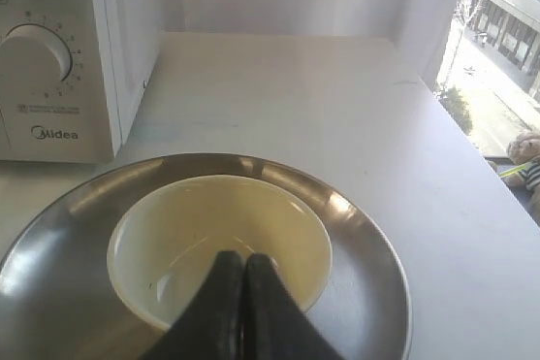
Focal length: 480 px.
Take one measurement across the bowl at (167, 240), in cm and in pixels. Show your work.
Physical size ≈ 12.6 cm
Edge pixels: (108, 264), (326, 232)
Size in pixels = √((326 − 108)² + (264 − 232)²) = 220 px
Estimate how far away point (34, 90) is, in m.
0.353
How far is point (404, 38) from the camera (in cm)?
75.2
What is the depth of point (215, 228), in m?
0.330
